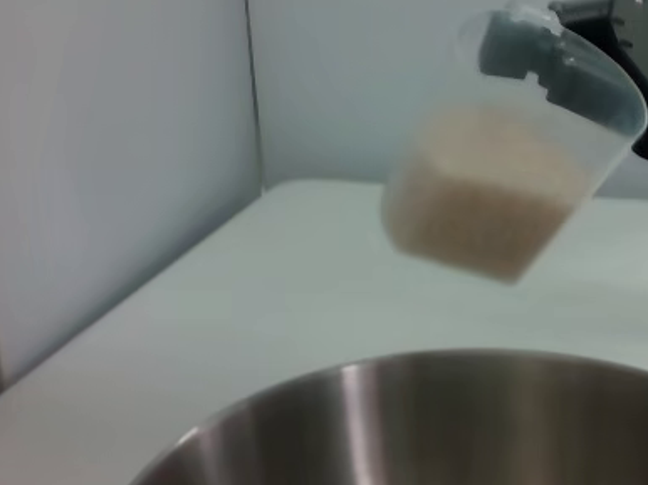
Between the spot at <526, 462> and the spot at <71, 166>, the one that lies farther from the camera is the spot at <71, 166>.
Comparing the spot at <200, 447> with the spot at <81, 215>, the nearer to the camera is the spot at <200, 447>.
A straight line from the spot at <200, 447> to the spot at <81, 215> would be 33 centimeters long.
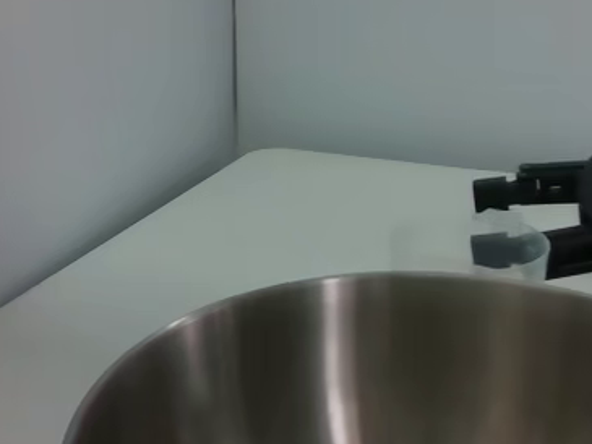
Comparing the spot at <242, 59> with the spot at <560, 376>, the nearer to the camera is the spot at <560, 376>.
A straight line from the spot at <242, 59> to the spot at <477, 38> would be 21 centimeters long.
